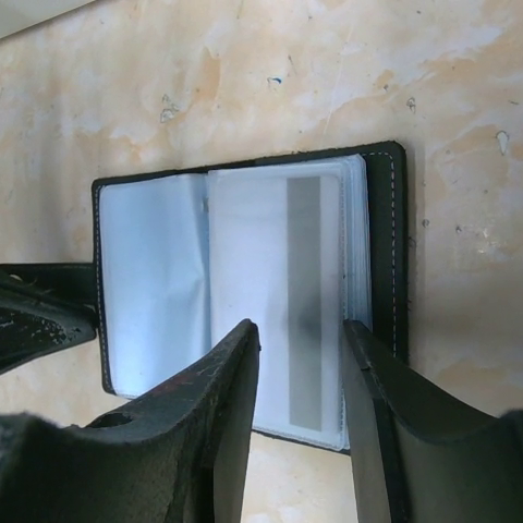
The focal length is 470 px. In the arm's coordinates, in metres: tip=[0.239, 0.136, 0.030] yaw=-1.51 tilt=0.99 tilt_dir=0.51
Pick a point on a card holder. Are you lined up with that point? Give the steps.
Card holder: pixel (386, 250)
Going straight down, the gripper lands at: (318, 325)
Gap right in the image ≈ 0.024 m
Gap up in the image ≈ 0.026 m
Image right, in the arm's axes = (cos(yaw), sin(yaw)) = (cos(-1.51), sin(-1.51)) = (0.061, -0.998)
Image up, in the arm's axes = (-sin(yaw), cos(yaw)) = (0.998, 0.061)
Move = gap right * image right + gap up * image up = 0.024 * (0.061, -0.998) + 0.026 * (0.998, 0.061) = (0.027, -0.022) m
Goal = tip + move = (0.239, 0.136) + (0.027, -0.022) = (0.266, 0.114) m
Distance to move = sqrt(0.027^2 + (-0.022)^2) = 0.035 m
Lined up (within 0.02 m)? 0.035 >= 0.02, so no
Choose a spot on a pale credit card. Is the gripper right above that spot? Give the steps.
Pale credit card: pixel (282, 250)
Going straight down, the gripper lands at: (318, 325)
Gap right in the image ≈ -0.013 m
Gap up in the image ≈ 0.026 m
Image right, in the arm's axes = (cos(yaw), sin(yaw)) = (cos(-1.51), sin(-1.51)) = (0.061, -0.998)
Image up, in the arm's axes = (-sin(yaw), cos(yaw)) = (0.998, 0.061)
Move = gap right * image right + gap up * image up = -0.013 * (0.061, -0.998) + 0.026 * (0.998, 0.061) = (0.025, 0.015) m
Goal = tip + move = (0.239, 0.136) + (0.025, 0.015) = (0.264, 0.151) m
Distance to move = sqrt(0.025^2 + 0.015^2) = 0.029 m
Lined up (within 0.02 m)? 0.029 >= 0.02, so no
